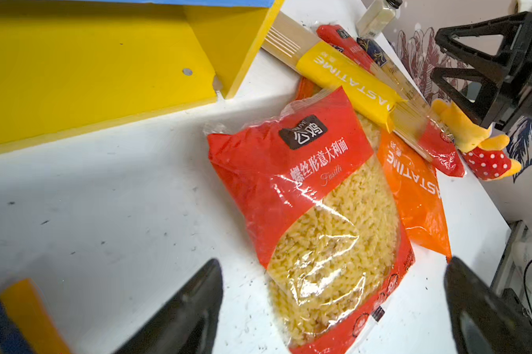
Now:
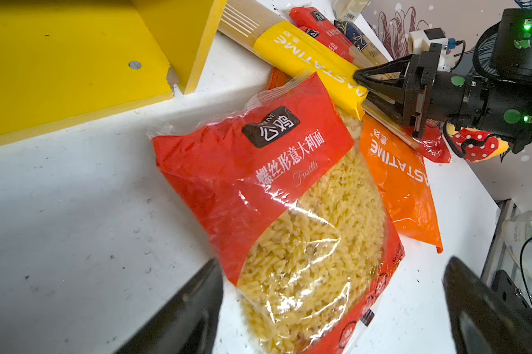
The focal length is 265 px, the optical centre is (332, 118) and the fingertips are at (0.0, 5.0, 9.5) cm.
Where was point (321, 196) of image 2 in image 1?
[343, 197]
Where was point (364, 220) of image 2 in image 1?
[379, 223]
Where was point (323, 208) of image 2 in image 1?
[345, 208]
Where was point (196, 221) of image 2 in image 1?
[237, 209]
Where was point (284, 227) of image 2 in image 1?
[310, 221]
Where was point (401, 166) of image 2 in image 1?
[414, 178]
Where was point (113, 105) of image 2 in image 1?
[169, 105]
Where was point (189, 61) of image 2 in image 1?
[234, 71]
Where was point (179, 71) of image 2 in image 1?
[223, 79]
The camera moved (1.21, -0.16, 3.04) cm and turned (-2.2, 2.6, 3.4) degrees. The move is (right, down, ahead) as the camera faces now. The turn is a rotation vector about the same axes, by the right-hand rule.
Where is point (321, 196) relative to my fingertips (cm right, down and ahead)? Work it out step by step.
Match in image 1: (343, 197)
Lens distortion: small
Corrected for the turn = (343, 197) rotated by (2.2, -2.6, -3.4) degrees = (335, 186)
Disparity in x = 335 − 321 = 14 px
Pixels from centre = 335 − 332 = 3 px
Depth = (focal length × move right − pixels from centre × move ahead) ÷ disparity = (265 × 1.21 − 3 × 3.04) ÷ 14 = (320.65 − 9.12) ÷ 14 = 311.53 ÷ 14 = 22.3 cm
Right of the camera ≈ -0.9 cm
Down from the camera ≈ 6.2 cm
From the fingertips = (right, down, depth) − fingertips = (-0.9, 6.2, 22.3) − (0.0, 5.0, 9.5) = (-0.9, 1.2, 12.8) cm
Between the fingers? no
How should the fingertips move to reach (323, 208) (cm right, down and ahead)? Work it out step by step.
Match in image 1: (345, 208)
Lens distortion: small, but non-square pixels can throw off triangulation
Depth by eye ≈ 22.6 cm
Right of the camera ≈ -0.7 cm
Down from the camera ≈ 7.2 cm
From the fingertips = (right, down, depth) − fingertips = (-0.7, 7.2, 22.6) − (0.0, 5.0, 9.5) = (-0.7, 2.2, 13.1) cm
Between the fingers? no
